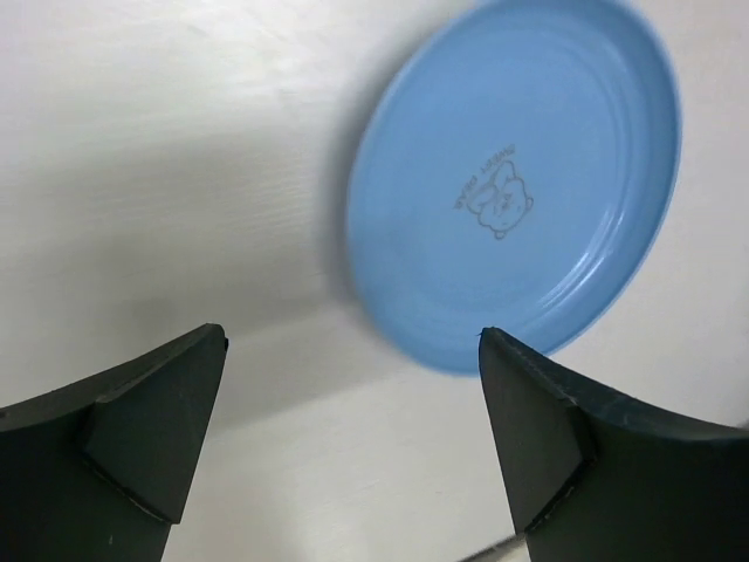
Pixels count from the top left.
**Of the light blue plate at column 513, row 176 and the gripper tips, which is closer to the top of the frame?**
the light blue plate at column 513, row 176

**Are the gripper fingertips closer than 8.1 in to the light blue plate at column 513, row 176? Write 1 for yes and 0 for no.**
1

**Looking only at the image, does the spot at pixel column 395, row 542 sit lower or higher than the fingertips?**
lower

